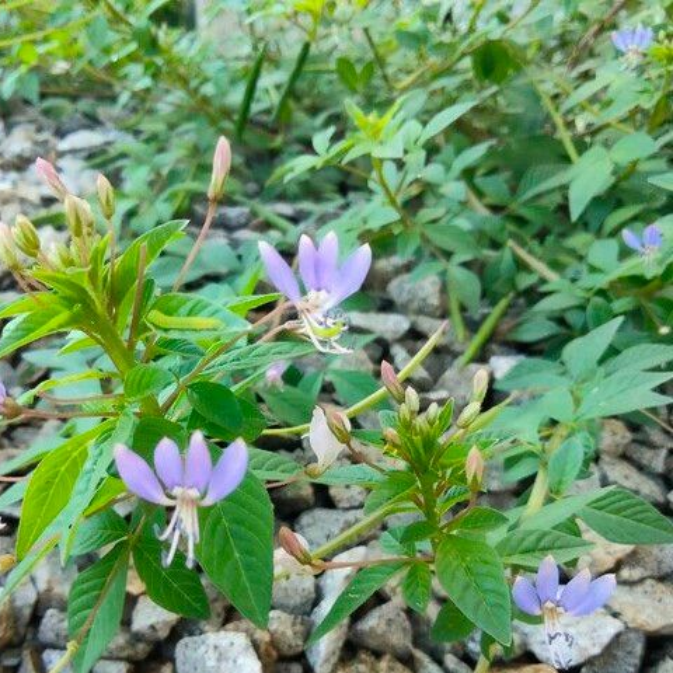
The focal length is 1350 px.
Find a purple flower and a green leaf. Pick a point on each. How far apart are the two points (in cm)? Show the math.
Purple flower: at (182, 484), depth ≈ 18.7 cm
Green leaf: at (241, 548), depth ≈ 19.7 cm
Offset in the image plane ≈ 1.3 cm
Depth offset = 19.7 − 18.7 = 1.0 cm
Distance = √(offset in the image plane² + depth offset²) = √(1.3² + 1.0²) = 1.6 cm
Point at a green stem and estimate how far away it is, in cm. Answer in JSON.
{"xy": [375, 394], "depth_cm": 22.7}
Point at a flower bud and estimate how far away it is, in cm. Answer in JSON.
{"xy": [219, 168], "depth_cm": 21.5}
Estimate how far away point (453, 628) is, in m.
0.21
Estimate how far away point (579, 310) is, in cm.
29.4
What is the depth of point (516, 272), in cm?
31.2
